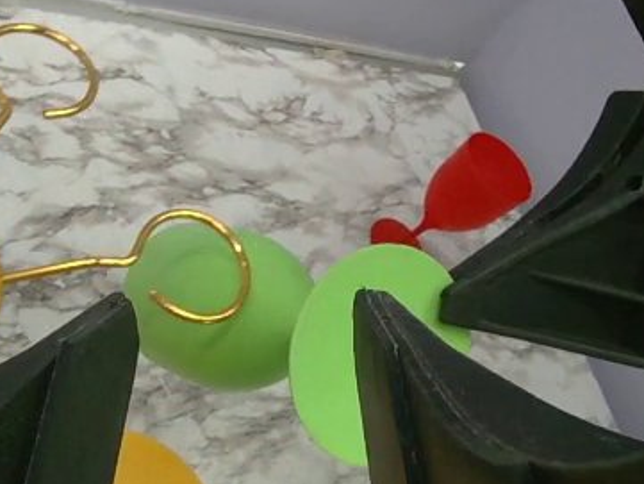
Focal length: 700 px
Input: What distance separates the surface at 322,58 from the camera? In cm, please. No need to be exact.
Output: roughly 90 cm
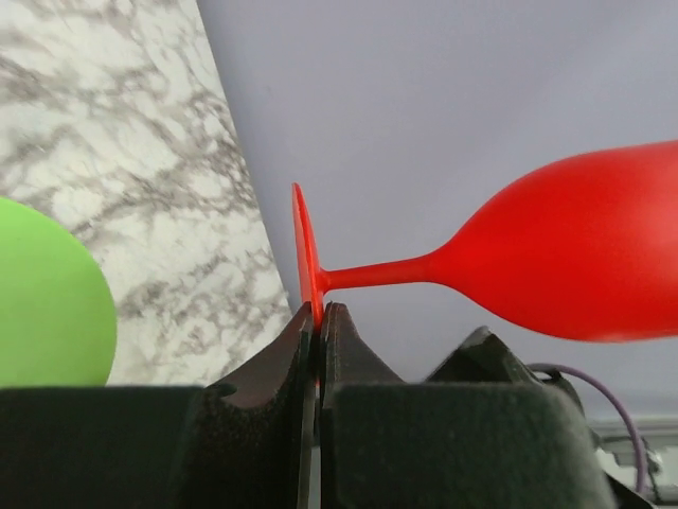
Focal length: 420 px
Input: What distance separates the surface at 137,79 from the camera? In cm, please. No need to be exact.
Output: roughly 59 cm
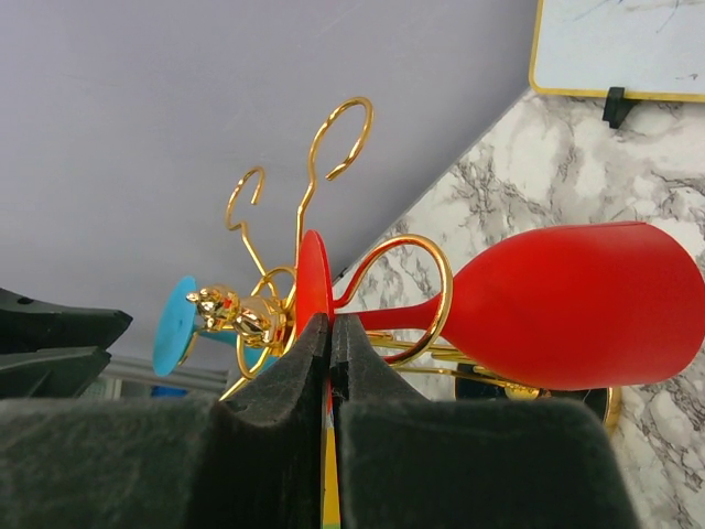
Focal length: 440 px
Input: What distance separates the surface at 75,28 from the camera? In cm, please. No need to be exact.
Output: roughly 42 cm
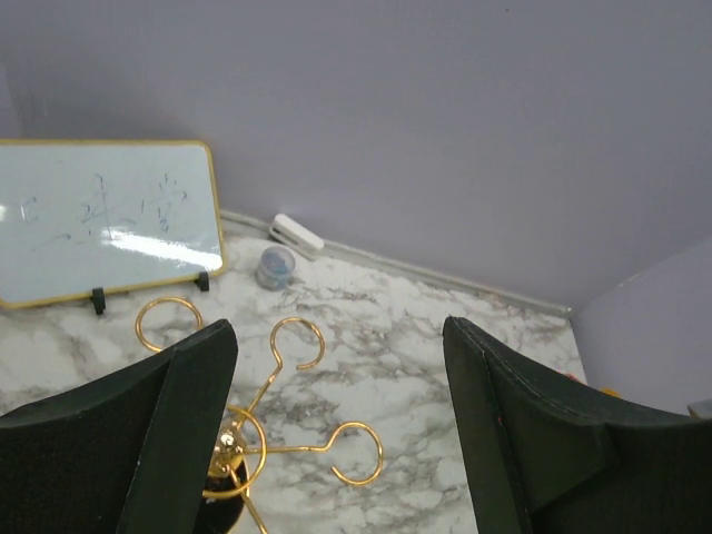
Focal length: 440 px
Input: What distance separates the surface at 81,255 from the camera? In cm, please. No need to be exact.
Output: roughly 59 cm
